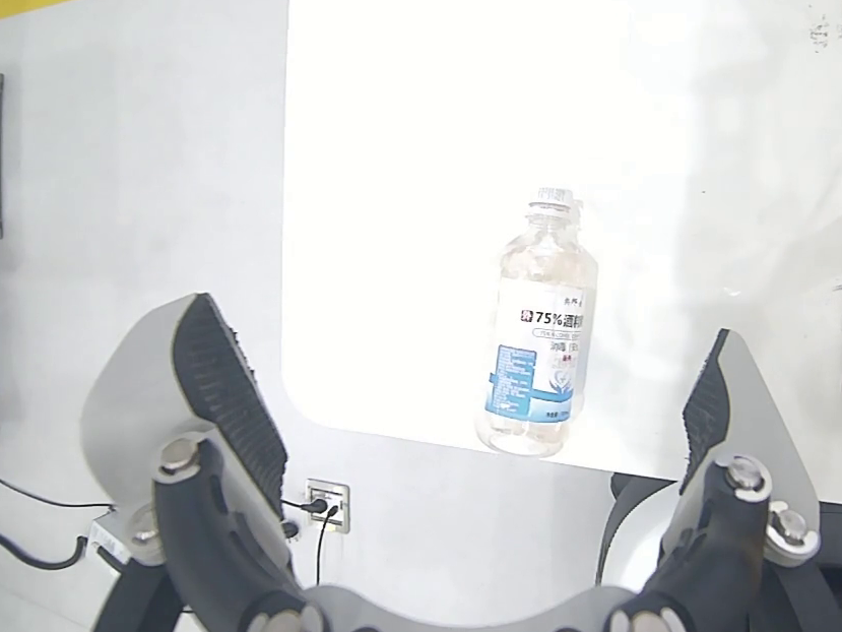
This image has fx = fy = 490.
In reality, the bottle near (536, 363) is 0.066 m wide.
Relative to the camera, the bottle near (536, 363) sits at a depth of 0.313 m.
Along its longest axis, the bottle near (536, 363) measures 0.178 m.
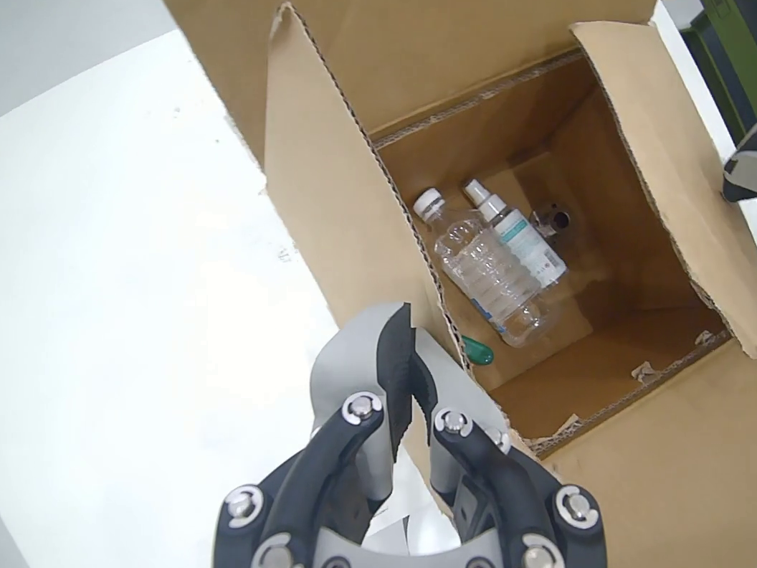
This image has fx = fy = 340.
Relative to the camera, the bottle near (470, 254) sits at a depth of 0.335 m.
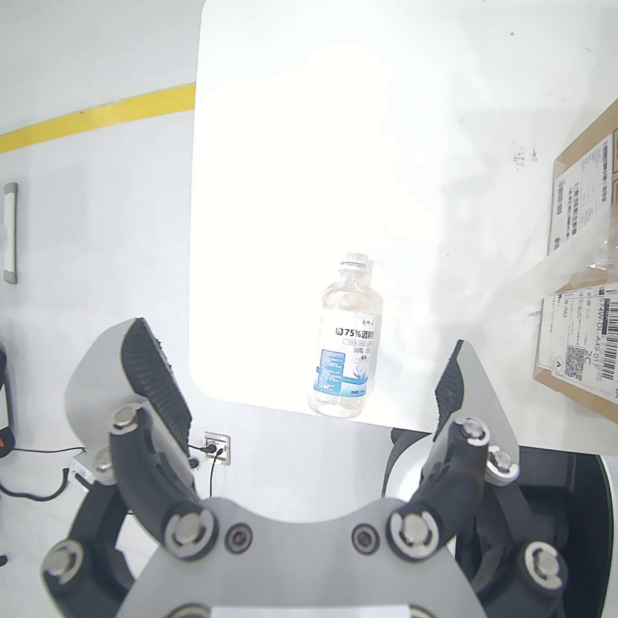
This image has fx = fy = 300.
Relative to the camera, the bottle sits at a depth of 0.312 m.
